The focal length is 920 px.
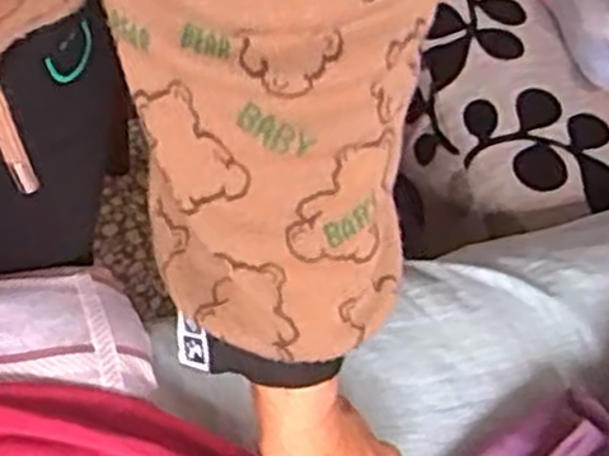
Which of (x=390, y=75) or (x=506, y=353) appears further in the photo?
(x=506, y=353)

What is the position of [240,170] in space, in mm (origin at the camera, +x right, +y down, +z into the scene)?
(-28, -23, 388)

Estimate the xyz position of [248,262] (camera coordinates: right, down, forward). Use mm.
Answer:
(-25, 16, 405)

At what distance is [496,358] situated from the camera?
2.172 feet

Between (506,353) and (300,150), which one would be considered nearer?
(300,150)

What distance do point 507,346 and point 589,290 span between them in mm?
82

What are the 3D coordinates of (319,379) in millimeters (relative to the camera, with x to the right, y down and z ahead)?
(7, 76, 458)

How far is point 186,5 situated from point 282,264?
126 millimetres

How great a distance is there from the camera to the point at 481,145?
0.875 m

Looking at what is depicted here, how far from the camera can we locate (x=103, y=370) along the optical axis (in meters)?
0.571

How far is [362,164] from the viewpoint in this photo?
1.282 ft

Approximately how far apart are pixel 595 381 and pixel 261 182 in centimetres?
35.7

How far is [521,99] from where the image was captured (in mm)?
896

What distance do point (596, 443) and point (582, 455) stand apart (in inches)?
0.43

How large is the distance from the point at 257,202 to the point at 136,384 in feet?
0.780

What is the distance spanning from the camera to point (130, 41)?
364 millimetres

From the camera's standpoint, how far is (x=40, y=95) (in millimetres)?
523

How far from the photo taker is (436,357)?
658 millimetres

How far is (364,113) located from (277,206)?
5.2 cm

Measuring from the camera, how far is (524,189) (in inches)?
33.80
